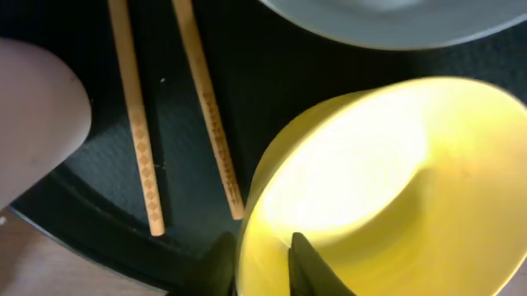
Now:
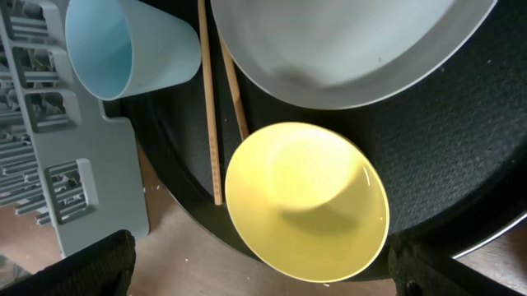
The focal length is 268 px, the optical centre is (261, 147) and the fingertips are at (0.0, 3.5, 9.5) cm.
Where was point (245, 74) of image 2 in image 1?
out of view
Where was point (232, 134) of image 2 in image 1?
[177, 103]
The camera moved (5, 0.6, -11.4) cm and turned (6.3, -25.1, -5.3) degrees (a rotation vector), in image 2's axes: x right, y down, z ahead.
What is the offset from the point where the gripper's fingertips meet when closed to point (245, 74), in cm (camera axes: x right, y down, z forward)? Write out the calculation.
In image 1: out of view, so can't triangulate
Depth by eye ≈ 21.2 cm
Right of the camera = (x − centre x) × depth / focal length = (245 − 261) × 21.2 / 268 = -1.3 cm
Down from the camera = (y − centre y) × depth / focal length = (74 − 147) × 21.2 / 268 = -5.8 cm
Offset = (right, down, depth) − fingertips = (-1.3, -5.8, 21.2) − (0.0, 3.5, 9.5) = (-1.3, -9.3, 11.7) cm
Would closing now pinch that exact spot? no
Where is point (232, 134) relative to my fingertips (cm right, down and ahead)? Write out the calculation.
In image 1: (177, 103)
Lens distortion: small
Without the rotation = (177, 103) rotated by (-6.3, 25.1, 5.3) degrees = (300, 132)
Disparity in x = 300 − 232 = 68 px
Pixels from centre = 300 − 261 = 39 px
Depth = (focal length × move right − pixels from centre × move ahead) / disparity = (268 × 5 − 39 × (-11.4)) / 68 = (1340 − (-444.6)) / 68 = 1784.6 / 68 = 26.2 cm
Right of the camera = (x − centre x) × depth / focal length = (232 − 261) × 26.2 / 268 = -2.8 cm
Down from the camera = (y − centre y) × depth / focal length = (134 − 147) × 26.2 / 268 = -1.3 cm
Offset = (right, down, depth) − fingertips = (-2.8, -1.3, 26.2) − (0.0, 3.5, 9.5) = (-2.8, -4.8, 16.7) cm
Would closing now pinch that exact spot? no
